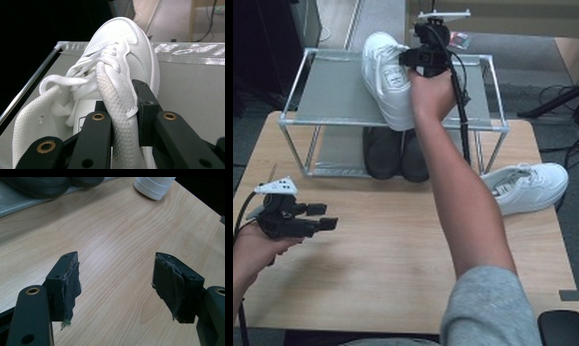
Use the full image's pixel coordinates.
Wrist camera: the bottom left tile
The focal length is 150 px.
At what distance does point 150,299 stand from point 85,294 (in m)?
0.097

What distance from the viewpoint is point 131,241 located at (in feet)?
0.911

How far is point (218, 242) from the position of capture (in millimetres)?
405

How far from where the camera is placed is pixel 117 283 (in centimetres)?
21.9

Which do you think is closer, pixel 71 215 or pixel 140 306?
pixel 140 306

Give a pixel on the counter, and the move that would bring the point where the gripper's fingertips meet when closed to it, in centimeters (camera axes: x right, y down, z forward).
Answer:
[110, 230], offset (-0.5, -5.8, 16.0)

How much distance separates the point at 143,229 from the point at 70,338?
0.769ft

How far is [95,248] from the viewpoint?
0.776 ft

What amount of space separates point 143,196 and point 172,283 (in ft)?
1.135

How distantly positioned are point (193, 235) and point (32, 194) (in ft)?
1.138

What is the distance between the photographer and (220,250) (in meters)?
0.385

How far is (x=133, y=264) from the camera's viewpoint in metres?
0.251

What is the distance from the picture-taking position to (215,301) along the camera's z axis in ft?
0.208

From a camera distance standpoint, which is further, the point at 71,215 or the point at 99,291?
the point at 71,215

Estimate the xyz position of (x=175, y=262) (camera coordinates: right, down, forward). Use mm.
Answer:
(36, 0, 90)

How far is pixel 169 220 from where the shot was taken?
1.210ft

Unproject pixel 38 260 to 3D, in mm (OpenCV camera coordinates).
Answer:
(-94, 0, 189)

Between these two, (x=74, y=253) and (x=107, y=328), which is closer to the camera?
(x=74, y=253)
